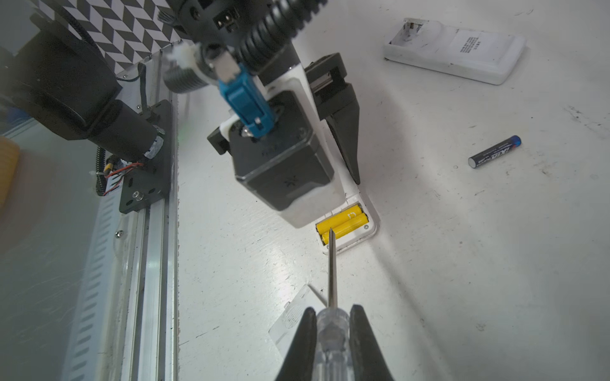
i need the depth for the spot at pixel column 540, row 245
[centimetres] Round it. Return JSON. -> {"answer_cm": 16}
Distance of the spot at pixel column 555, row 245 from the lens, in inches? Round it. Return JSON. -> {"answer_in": 6}
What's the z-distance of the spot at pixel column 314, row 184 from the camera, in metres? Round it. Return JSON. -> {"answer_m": 0.09}
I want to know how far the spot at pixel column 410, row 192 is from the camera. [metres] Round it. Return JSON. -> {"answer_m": 0.20}
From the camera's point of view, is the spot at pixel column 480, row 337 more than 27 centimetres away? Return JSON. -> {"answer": false}
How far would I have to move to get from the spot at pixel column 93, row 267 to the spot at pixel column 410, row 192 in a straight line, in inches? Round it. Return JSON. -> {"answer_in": 15}
